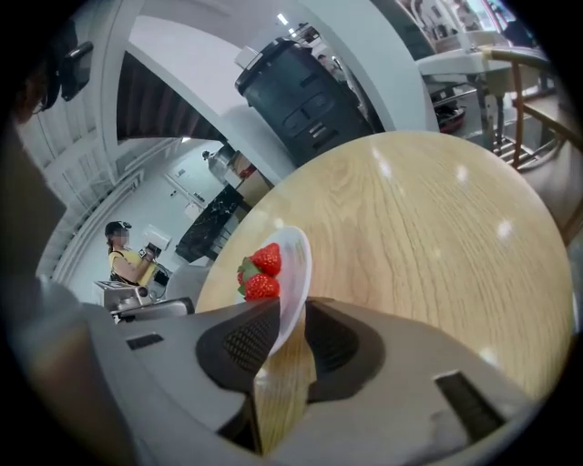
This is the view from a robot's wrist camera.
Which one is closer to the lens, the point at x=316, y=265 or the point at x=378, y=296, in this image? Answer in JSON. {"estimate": "point at x=378, y=296"}
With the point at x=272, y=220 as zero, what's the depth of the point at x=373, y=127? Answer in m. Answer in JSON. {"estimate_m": 0.441}
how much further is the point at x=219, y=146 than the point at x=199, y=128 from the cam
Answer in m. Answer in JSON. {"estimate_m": 1.526}
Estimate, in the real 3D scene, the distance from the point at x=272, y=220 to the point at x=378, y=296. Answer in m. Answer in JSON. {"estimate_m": 0.233}
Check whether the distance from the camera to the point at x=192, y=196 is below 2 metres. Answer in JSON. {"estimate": false}
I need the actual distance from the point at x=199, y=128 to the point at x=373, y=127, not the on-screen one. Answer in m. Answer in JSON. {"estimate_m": 2.501}
